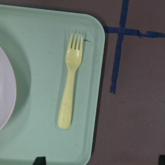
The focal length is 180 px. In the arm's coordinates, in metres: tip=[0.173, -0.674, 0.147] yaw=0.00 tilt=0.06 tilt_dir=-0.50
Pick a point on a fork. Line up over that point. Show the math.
Fork: at (70, 90)
Spot straight below the gripper: (89, 114)
Error right in the image ≈ -0.032 m
Error up in the image ≈ 0.044 m
Image right, in the arm's axes = (cos(yaw), sin(yaw)) = (cos(0.00), sin(0.00)) = (1.000, 0.000)
Image up, in the arm's axes = (-sin(yaw), cos(yaw)) = (0.000, 1.000)
Move = error right × image right + error up × image up = -0.032 × (1.000, 0.000) + 0.044 × (0.000, 1.000) = (-0.032, 0.044) m
Target = tip + move = (0.173, -0.674) + (-0.032, 0.044) = (0.141, -0.630) m
Distance to move = √((-0.032)² + 0.044²) = 0.054 m
Already lined up (within 0.02 m)? 0.054 ≥ 0.02, so no
